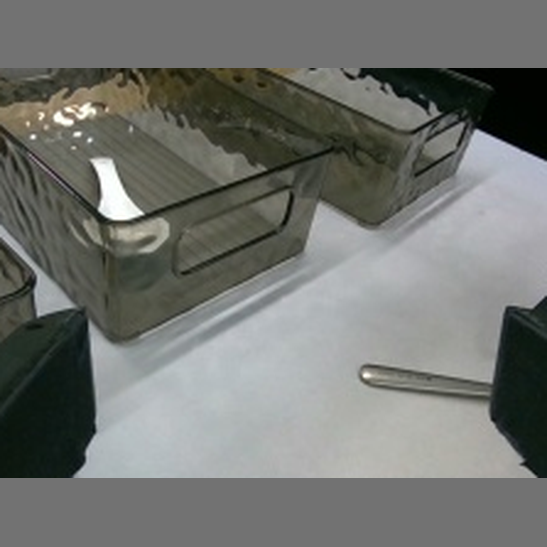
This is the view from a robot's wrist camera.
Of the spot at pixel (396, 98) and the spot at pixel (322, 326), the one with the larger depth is the spot at pixel (396, 98).
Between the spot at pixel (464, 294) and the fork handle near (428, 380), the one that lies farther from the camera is the spot at pixel (464, 294).
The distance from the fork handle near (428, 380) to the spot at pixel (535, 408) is 8.3 in.
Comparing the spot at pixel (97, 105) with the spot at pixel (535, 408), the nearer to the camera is the spot at pixel (535, 408).
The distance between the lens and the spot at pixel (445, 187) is 18.4 in.
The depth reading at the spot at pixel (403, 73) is 19.3 in.
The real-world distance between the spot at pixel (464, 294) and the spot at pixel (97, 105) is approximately 13.3 in.
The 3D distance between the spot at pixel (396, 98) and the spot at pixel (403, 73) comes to 0.9 in.
